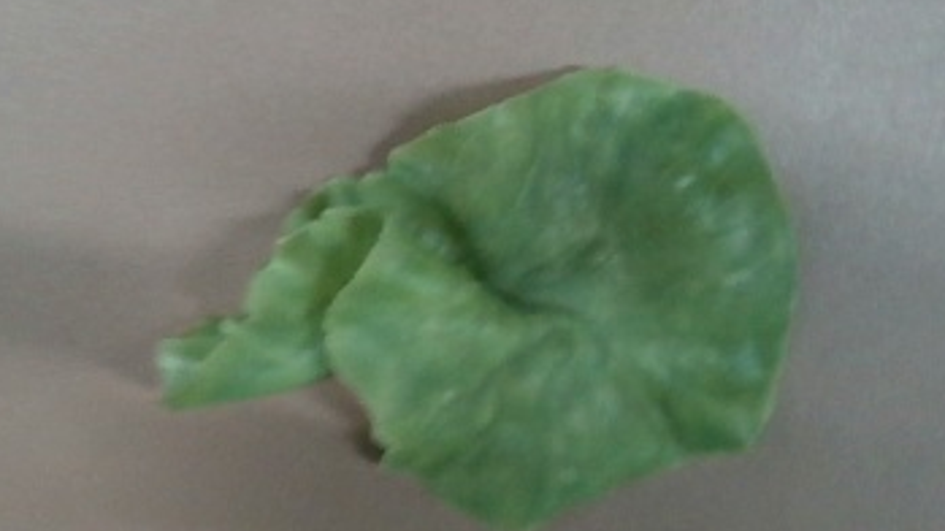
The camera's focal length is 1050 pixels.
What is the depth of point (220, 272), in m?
0.250
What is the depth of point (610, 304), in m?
0.249
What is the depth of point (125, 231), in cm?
24.7
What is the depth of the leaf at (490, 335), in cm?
26.1
